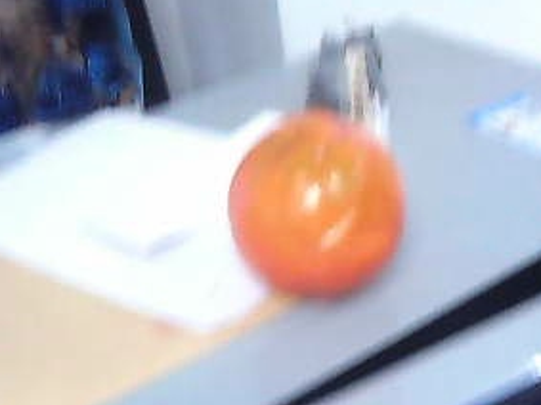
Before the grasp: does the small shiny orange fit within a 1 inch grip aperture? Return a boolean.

False

